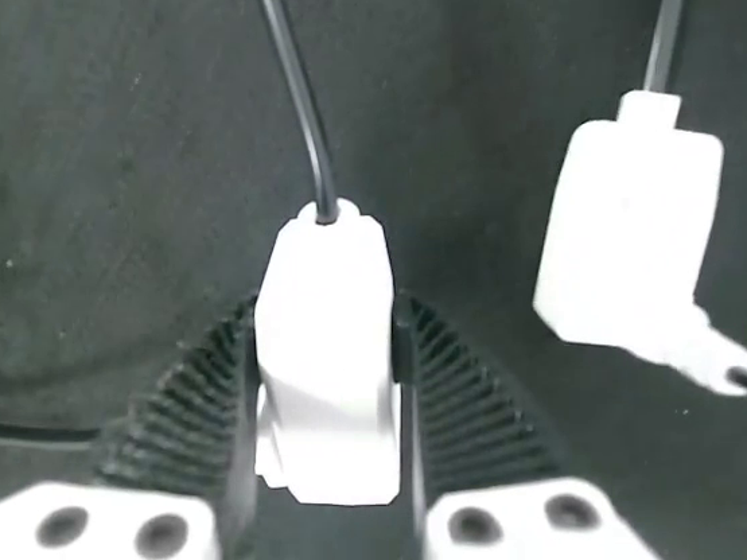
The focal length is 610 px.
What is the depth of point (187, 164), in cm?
14.5
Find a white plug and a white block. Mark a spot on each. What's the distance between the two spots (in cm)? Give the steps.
White plug: at (327, 380), depth ≈ 11.0 cm
White block: at (631, 244), depth ≈ 12.2 cm
Offset across the image ≈ 6.5 cm
Depth offset = 12.2 - 11.0 = 1.2 cm
Straight-line distance = √(offset across the image² + depth offset²) = √(6.5² + 1.2²) = 6.6 cm
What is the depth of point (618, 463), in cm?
16.6
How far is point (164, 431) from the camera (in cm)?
8.9
